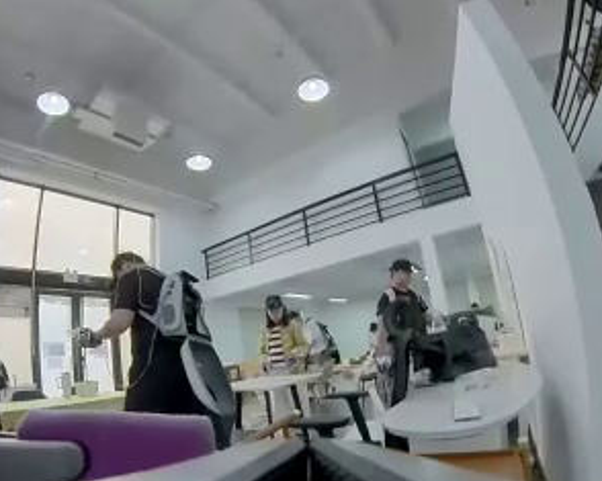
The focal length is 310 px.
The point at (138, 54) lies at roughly 172.4 inches from the camera.
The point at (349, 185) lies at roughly 217.2 inches from the camera.
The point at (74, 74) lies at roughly 167.7 inches from the camera.
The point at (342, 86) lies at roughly 223.3 inches from the camera.
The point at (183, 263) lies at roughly 252.0 inches from the camera.
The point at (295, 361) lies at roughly 102.2 inches from the camera.
